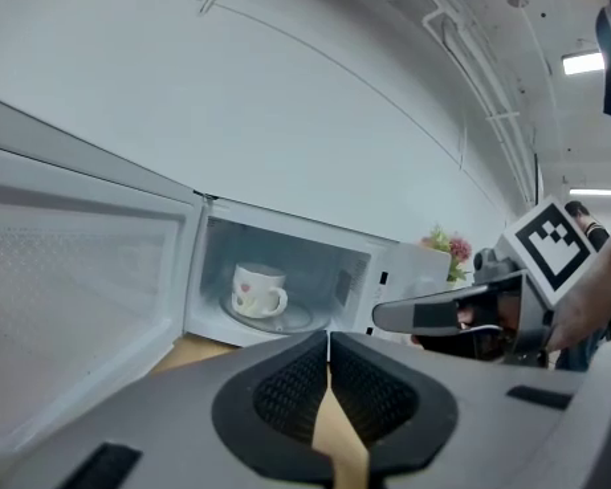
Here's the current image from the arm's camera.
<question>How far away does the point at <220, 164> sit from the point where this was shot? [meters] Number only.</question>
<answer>0.882</answer>
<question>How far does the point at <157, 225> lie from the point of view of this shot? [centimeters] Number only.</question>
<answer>21.5</answer>
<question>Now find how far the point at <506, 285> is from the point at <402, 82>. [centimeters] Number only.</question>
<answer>200.4</answer>
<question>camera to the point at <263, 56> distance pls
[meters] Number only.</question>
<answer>0.859</answer>
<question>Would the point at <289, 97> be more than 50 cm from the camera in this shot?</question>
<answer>yes</answer>
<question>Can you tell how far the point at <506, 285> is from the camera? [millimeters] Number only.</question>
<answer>101</answer>
